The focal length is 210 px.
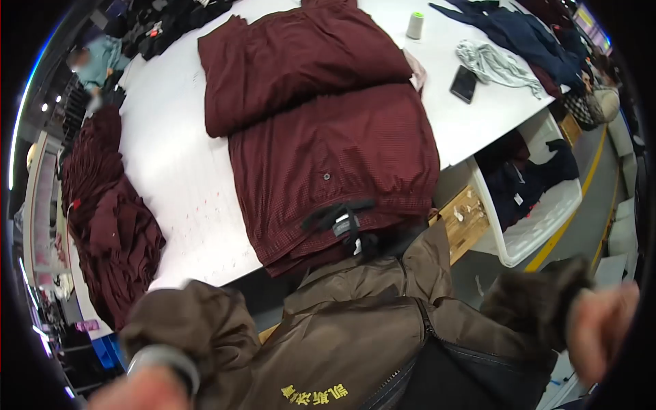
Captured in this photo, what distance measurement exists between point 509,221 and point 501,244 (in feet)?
1.907

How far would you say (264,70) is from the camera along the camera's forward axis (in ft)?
1.317

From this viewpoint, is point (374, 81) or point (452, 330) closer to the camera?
point (452, 330)

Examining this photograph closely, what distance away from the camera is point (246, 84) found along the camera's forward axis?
419 millimetres

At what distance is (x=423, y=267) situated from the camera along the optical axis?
467 mm

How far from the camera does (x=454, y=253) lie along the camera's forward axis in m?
0.609

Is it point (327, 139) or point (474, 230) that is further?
point (474, 230)

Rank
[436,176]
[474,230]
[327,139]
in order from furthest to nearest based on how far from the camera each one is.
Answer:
1. [474,230]
2. [327,139]
3. [436,176]

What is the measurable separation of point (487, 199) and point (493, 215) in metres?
0.062

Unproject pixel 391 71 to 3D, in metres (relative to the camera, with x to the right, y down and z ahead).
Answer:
(0.150, -0.328, 0.429)

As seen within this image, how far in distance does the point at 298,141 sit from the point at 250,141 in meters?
0.131

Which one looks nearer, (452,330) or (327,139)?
(452,330)

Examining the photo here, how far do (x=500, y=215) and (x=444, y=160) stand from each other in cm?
88.3

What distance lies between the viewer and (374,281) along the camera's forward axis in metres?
0.396

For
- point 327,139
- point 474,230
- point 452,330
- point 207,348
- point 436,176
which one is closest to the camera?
point 207,348

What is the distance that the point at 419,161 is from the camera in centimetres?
39.6

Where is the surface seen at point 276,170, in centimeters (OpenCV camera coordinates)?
(-11.3, -7.1, 43.0)

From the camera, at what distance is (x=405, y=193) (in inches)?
15.30

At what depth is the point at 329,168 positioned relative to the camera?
16.73 inches

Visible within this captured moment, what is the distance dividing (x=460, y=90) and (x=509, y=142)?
0.772 meters

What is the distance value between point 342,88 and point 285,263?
0.410 metres

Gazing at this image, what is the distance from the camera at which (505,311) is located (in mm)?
195

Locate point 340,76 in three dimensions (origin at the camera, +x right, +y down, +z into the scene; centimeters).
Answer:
(2.4, -29.2, 41.6)
